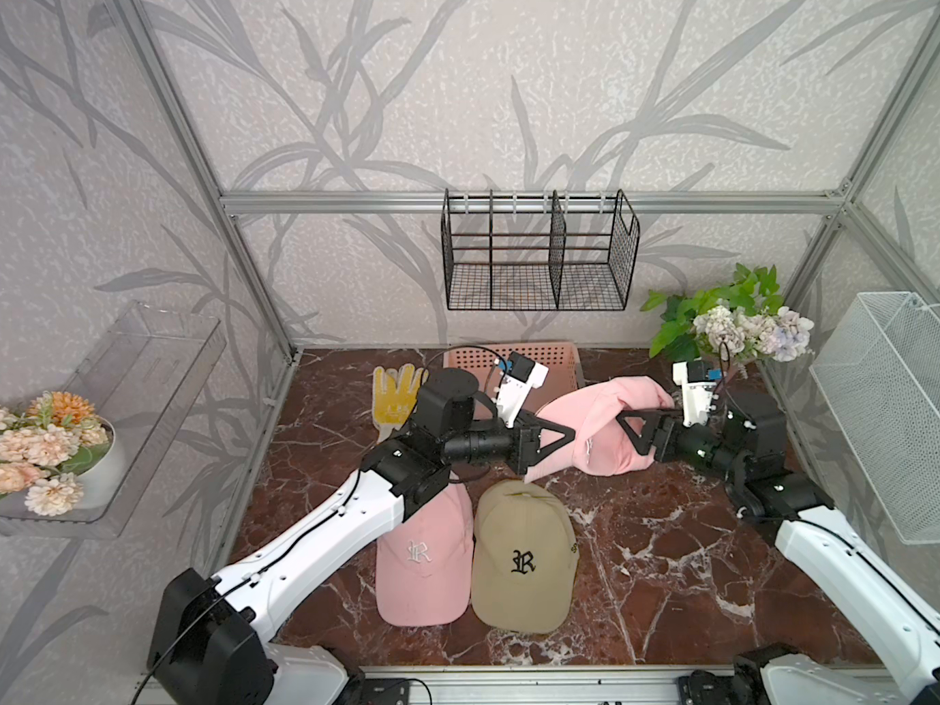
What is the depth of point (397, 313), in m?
1.196
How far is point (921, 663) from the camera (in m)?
0.415
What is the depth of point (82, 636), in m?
0.670
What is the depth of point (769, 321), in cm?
87.9
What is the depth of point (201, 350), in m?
0.732
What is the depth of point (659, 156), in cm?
92.0
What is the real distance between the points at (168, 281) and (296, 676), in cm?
68.1
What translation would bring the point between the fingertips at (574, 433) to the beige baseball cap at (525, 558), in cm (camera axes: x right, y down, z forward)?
-6.1, 21.9, 14.2
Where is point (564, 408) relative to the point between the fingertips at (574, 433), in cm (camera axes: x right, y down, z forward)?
-1.5, -3.5, -0.3
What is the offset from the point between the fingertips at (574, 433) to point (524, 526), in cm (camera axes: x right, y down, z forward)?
-6.3, 16.7, 14.7
